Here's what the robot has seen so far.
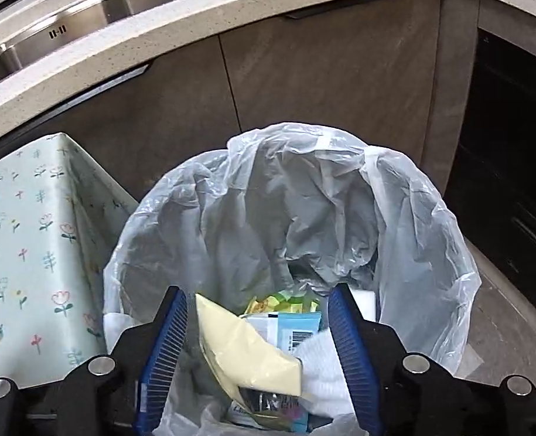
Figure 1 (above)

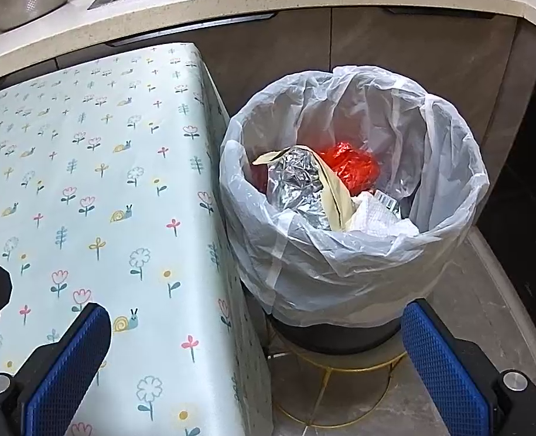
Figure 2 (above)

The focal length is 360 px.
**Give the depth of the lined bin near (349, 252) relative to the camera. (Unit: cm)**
About 24.8 cm.

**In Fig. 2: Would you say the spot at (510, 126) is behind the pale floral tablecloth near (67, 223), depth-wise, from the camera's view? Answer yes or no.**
Yes.

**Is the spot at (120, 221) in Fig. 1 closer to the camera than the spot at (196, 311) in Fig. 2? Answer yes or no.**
No.

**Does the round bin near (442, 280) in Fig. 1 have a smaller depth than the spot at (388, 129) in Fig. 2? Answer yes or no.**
Yes.

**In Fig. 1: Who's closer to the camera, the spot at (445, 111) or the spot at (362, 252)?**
The spot at (362, 252).

